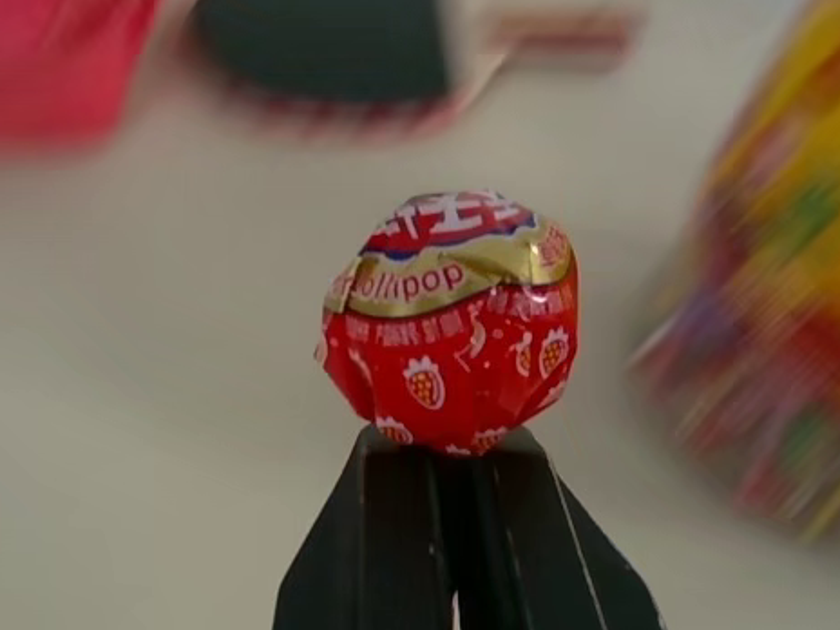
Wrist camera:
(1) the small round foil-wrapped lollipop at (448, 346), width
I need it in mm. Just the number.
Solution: 28
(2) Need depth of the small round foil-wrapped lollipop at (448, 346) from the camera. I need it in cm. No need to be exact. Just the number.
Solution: 7
